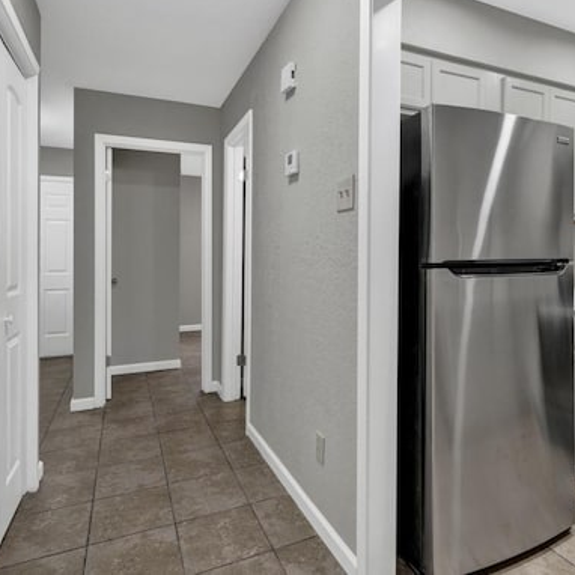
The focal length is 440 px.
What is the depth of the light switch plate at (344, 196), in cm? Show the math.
Edge pixels: (346, 177), (346, 212)
True size: about 13.0 cm
Size in pixels = 212 - 177 = 35 px
Depth = focal length * true size / size in pixels = 440 * 13.0 / 35 = 163.4 cm
